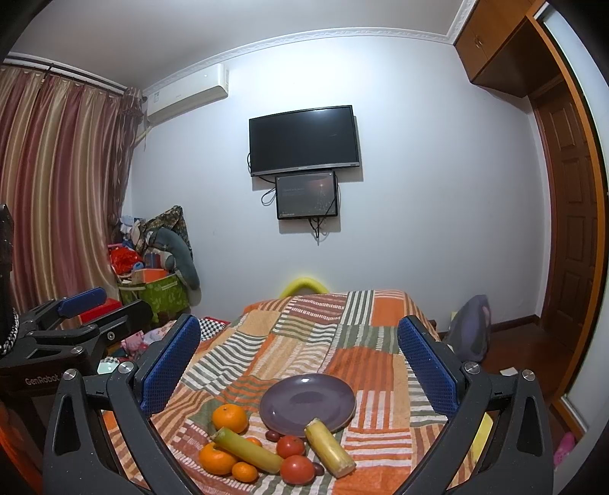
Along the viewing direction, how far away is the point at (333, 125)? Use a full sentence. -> The z-distance from the camera to the point at (333, 125) is 135.9 centimeters.
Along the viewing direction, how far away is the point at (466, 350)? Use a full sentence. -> The z-distance from the camera to the point at (466, 350) is 111.0 centimeters.
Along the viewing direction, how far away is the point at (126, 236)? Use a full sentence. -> The z-distance from the camera to the point at (126, 236) is 164.7 centimeters.
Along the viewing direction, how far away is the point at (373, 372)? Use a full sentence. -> The z-distance from the camera to the point at (373, 372) is 48.8 centimeters.
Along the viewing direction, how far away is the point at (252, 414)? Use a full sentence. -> The z-distance from the camera to the point at (252, 414) is 38.4 centimeters.
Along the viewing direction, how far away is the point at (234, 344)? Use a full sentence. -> The z-distance from the camera to the point at (234, 344) is 65.6 centimeters.
